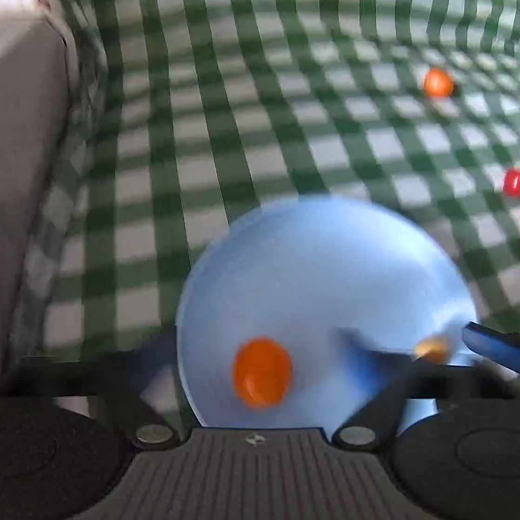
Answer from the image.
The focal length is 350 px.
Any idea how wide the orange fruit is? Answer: Side to side, the width of the orange fruit is about 36 millimeters.
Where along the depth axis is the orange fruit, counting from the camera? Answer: The camera sees the orange fruit at a depth of 184 millimeters.
